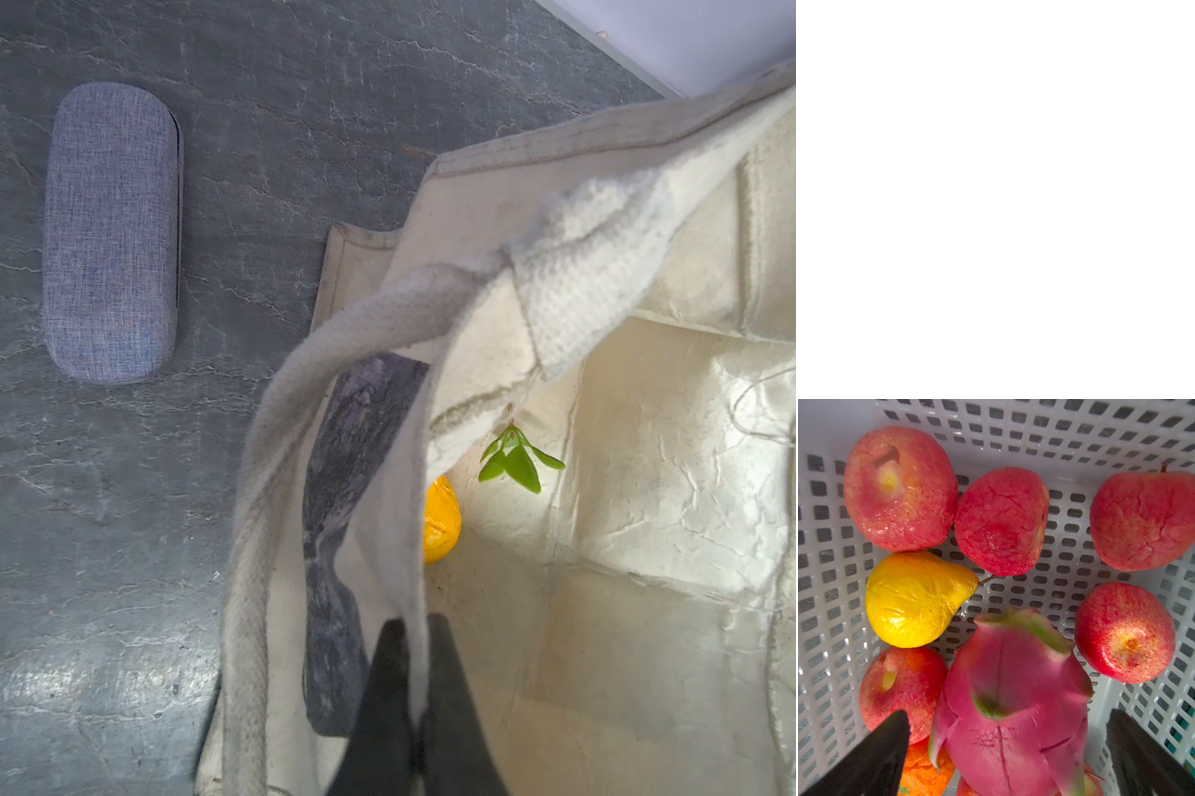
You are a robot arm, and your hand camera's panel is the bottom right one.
In the tool frame, the up-or-down offset from the tool line to the yellow pear at (913, 599) is 29 mm up.
The left/right gap between the gripper fingers and the yellow pear at (913, 599) measures 48 mm left.
